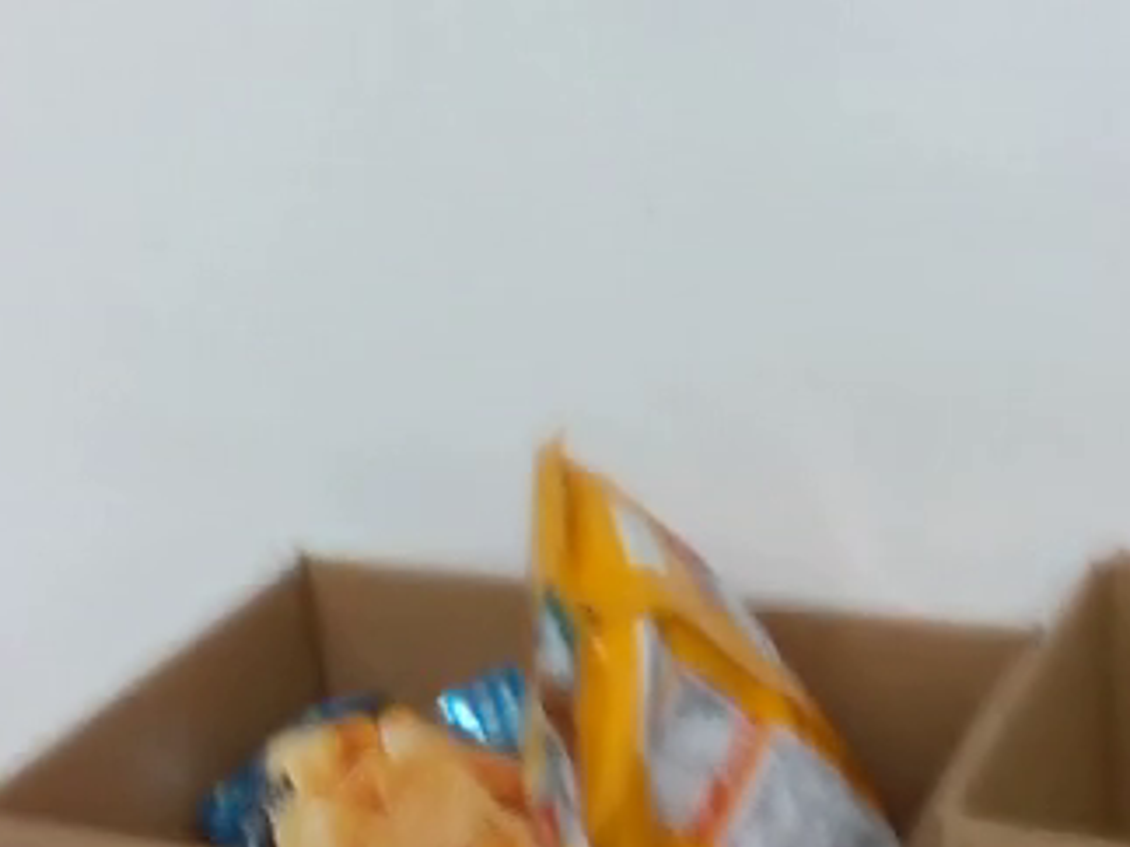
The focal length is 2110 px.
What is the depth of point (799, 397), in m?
0.76
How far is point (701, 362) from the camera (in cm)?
77.4
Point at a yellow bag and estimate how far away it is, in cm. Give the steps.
Location: (701, 796)
Opposite edges: (536, 808), (766, 643)
Apparent span = sqrt((766 - 536)^2 + (808 - 643)^2) = 283 px
True span: about 8.8 cm
Depth = focal length * true span / apparent span = 2110 * 8.8 / 283 = 65.6 cm
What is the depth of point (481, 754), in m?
0.81
